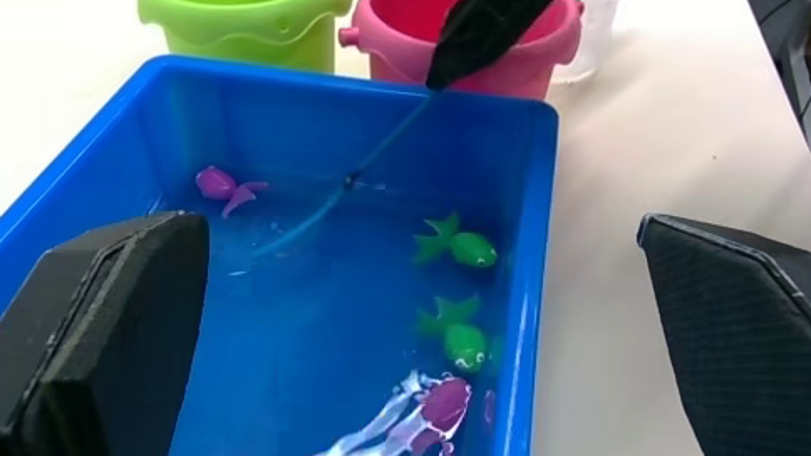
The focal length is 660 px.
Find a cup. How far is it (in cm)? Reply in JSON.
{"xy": [263, 14], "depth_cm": 31.1}
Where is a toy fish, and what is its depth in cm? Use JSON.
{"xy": [215, 185], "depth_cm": 32.2}
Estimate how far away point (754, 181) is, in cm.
35.8
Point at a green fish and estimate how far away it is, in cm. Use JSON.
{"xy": [470, 245], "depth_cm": 28.7}
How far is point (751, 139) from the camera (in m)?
0.388
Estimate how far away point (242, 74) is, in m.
0.297
